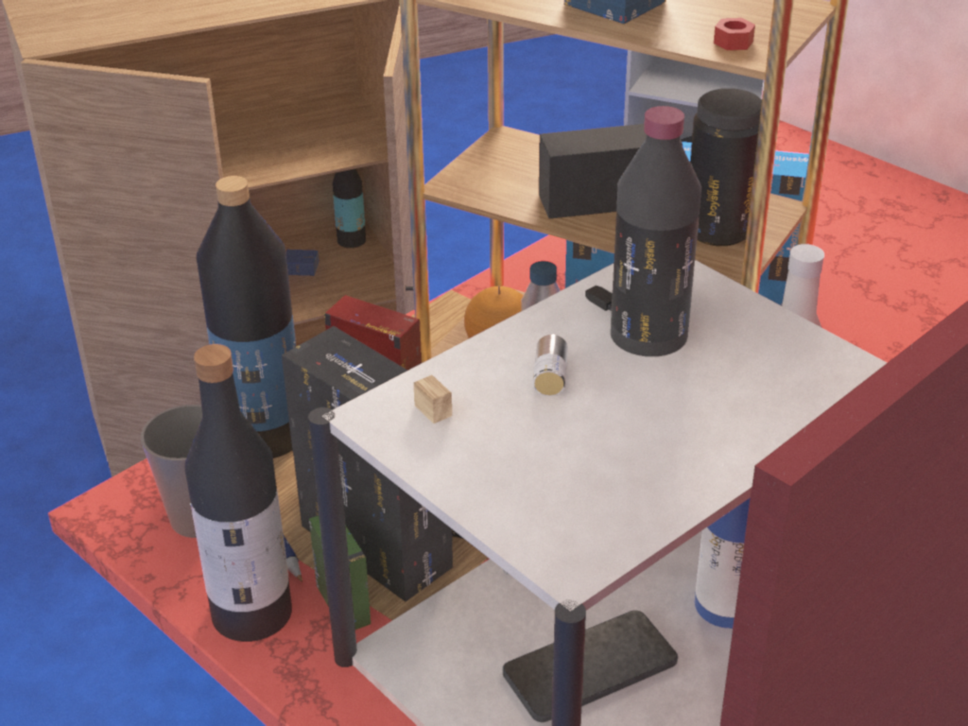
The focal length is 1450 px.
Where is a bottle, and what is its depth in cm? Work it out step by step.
Location: (655, 241)
Edge pixels: (615, 229), (697, 233)
Apparent size = sqrt((697 - 615)^2 + (233 - 229)^2) = 82 px
Real size: about 6.5 cm
Distance = focal length * real size / apparent size = 1450 * 6.5 / 82 = 114.9 cm
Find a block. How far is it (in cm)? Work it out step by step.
Location: (433, 399)
Edge pixels: (416, 382), (450, 416)
Apparent size = sqrt((450 - 416)^2 + (416 - 382)^2) = 48 px
Real size: about 3.8 cm
Distance = focal length * real size / apparent size = 1450 * 3.8 / 48 = 114.8 cm
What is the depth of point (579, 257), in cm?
174.8
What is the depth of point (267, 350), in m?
1.457
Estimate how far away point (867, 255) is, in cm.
184.5
